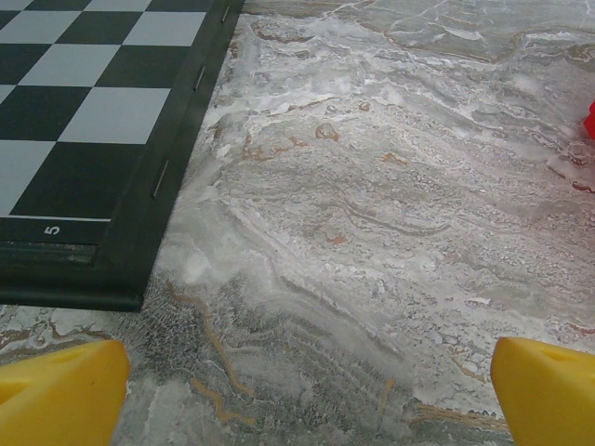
1. What distance separates point x=304, y=171 from the camera in inches?
Approximately 7.8 inches.
2. I need to know: is point x=551, y=197 over 5 inches from the camera? True or false?
True.
3. What is the distance between the camera and point x=126, y=347 in inches?
Approximately 5.7 inches.
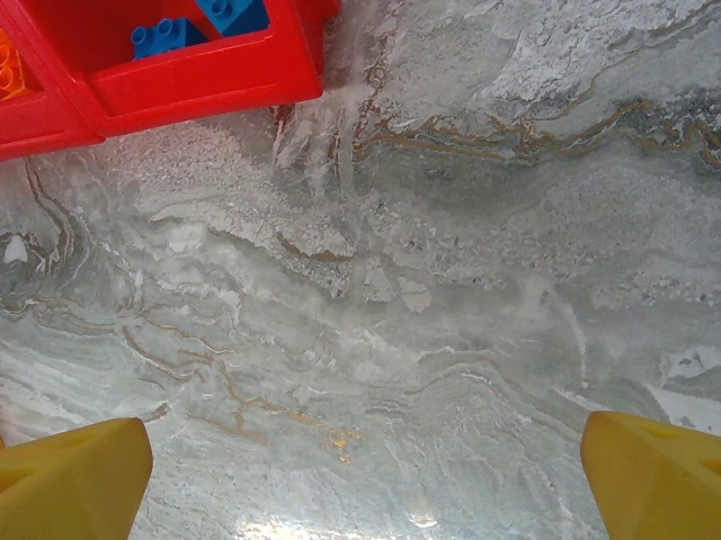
4. What distance separates point x=611, y=86 from the camera in inches?
Approximately 6.6 inches.
5. I need to know: is point x=55, y=298 over 17 inches from the camera? True or false?
False.
6. What is the distance between the camera and point x=64, y=213 in inches?
Approximately 10.3 inches.
